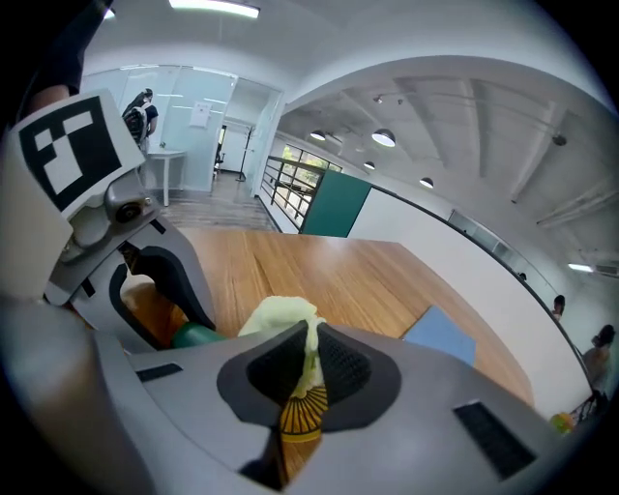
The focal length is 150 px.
Query: Straight-line distance, point (309, 352) to point (408, 216)? Answer in centimetres. Answer in a sentence.
Result: The actual distance between point (309, 352) and point (408, 216) is close to 81.5 centimeters.
Query: How far is the cloth at (276, 318) from me, looking through this camera? Answer in centimetres. Answer in a sentence.
Result: The cloth at (276, 318) is at a depth of 11.7 centimeters.
Query: In this picture, how far from the camera is point (206, 251)? Answer in centimetres. Answer in a sentence.
Result: Seen from the camera, point (206, 251) lies at a depth of 20.7 centimeters.
Query: Find the depth of point (408, 216). Answer in centimetres. Answer in a sentence.
Result: The camera is separated from point (408, 216) by 68.3 centimeters.
Query: What's the z-distance of point (282, 173) from the camera? Answer in centimetres. Answer in a sentence.
Result: The range from the camera to point (282, 173) is 257.5 centimeters.
Query: How far does the camera sit from point (356, 282)? Answer in centimetres. Answer in a sentence.
Result: Seen from the camera, point (356, 282) lies at a depth of 28.5 centimeters.
